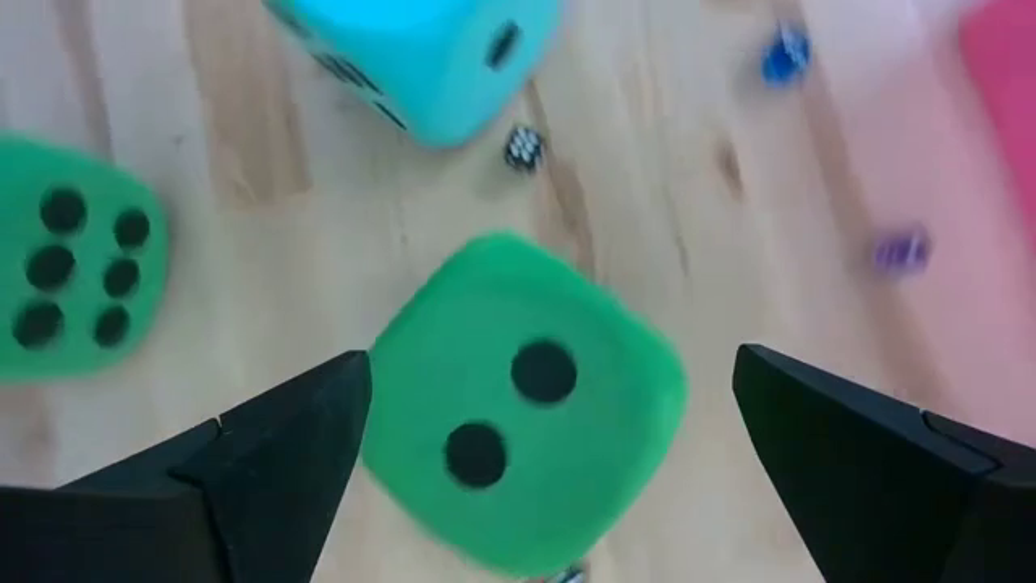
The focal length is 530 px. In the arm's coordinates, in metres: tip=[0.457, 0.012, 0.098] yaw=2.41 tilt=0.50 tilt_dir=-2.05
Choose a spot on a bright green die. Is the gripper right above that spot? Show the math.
Bright green die: pixel (530, 391)
Spot straight below the gripper: (571, 375)
Offset right in the picture ≈ -0.011 m
Offset up in the picture ≈ -0.004 m
Picture right, in the arm's axes = (cos(yaw), sin(yaw)) = (cos(2.41), sin(2.41)) = (-0.744, 0.668)
Picture up, in the arm's axes = (-sin(yaw), cos(yaw)) = (-0.668, -0.744)
Move = offset right × picture right + offset up × picture up = -0.011 × (-0.744, 0.668) + (-0.004) × (-0.668, -0.744) = (0.011, -0.004) m
Goal = tip + move = (0.457, 0.012) + (0.011, -0.004) = (0.468, 0.008) m
Distance to move = √(0.011² + (-0.004)²) = 0.012 m
Lined up (within 0.02 m)? 0.012 < 0.02, so yes
